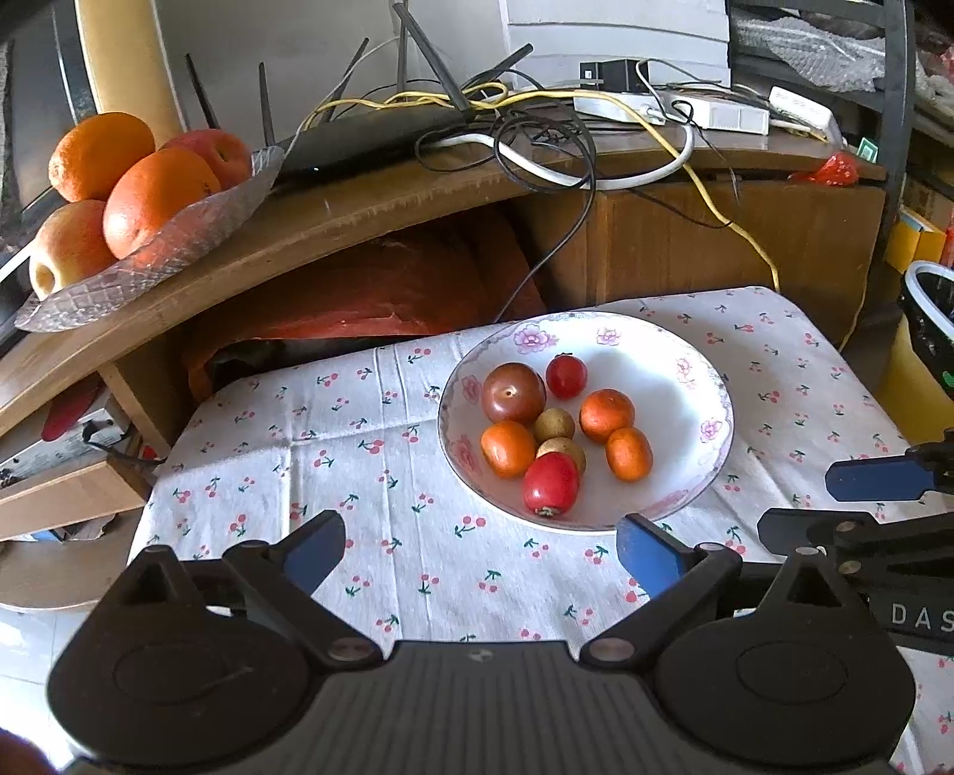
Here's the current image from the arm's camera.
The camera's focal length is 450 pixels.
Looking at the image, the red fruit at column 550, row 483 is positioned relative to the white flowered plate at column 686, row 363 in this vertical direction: down.
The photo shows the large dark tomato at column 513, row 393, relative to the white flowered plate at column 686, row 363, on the left.
